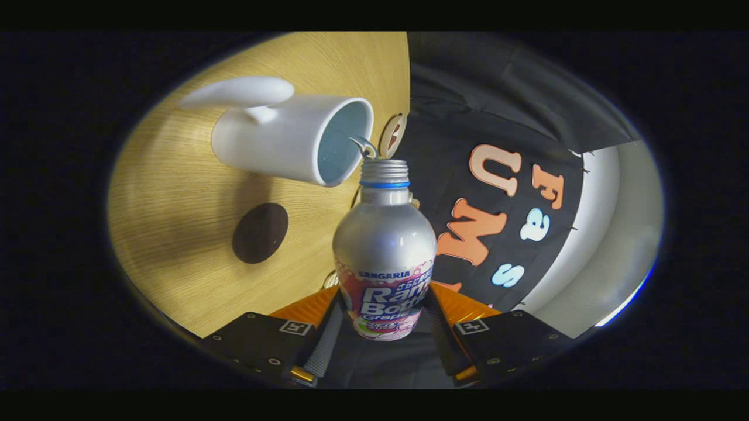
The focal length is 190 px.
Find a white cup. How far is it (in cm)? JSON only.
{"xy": [282, 130], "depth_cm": 8.4}
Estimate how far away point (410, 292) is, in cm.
10.5
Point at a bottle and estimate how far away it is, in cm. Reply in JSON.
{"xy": [383, 238], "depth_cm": 9.3}
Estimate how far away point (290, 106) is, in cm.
8.3
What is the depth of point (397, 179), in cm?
9.7
